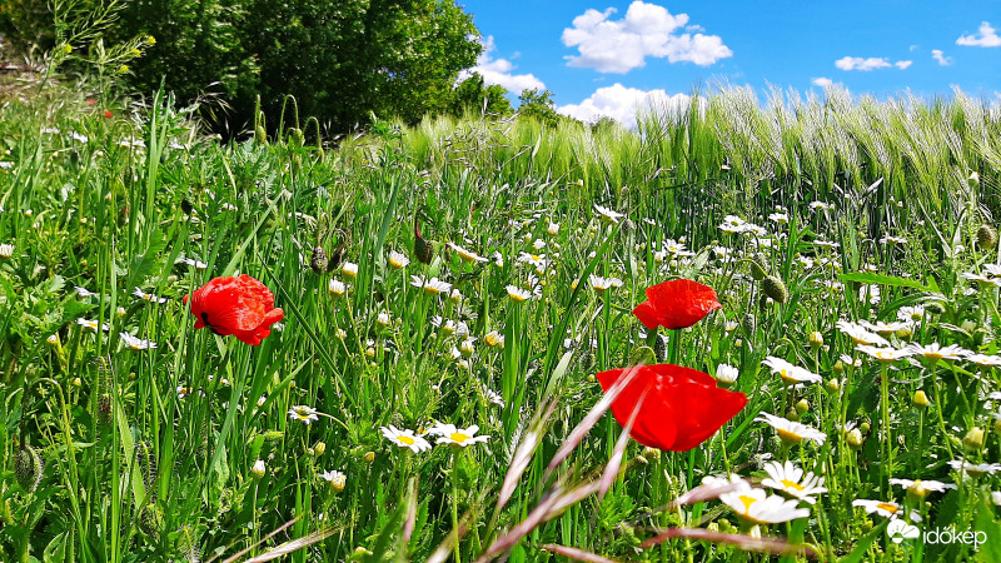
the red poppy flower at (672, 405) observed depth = 0.457 metres
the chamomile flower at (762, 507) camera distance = 0.387 metres
